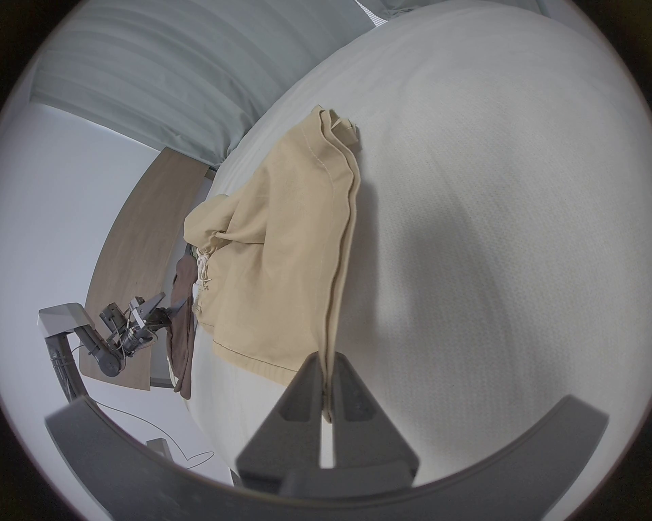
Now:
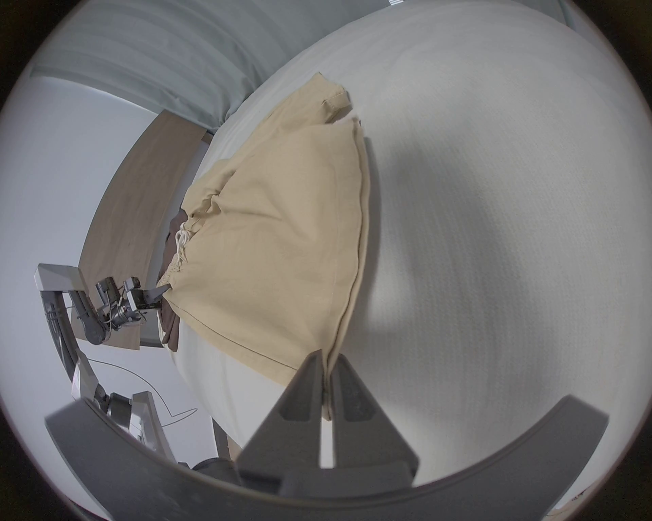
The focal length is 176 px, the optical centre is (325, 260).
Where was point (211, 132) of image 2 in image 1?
[213, 168]
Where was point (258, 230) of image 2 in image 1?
[273, 298]
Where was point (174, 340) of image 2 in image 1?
[186, 387]
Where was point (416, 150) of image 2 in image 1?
[455, 206]
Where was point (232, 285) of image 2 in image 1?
[248, 353]
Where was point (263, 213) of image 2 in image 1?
[277, 279]
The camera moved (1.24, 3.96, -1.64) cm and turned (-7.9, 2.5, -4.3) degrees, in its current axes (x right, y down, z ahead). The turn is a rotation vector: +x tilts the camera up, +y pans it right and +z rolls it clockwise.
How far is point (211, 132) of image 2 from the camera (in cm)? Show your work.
Match in image 1: (213, 168)
Lens distortion: too large to triangulate
Depth ~ 100.6 cm
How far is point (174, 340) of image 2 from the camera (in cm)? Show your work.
Match in image 1: (186, 387)
Lens distortion: too large to triangulate
Depth ~ 36.4 cm
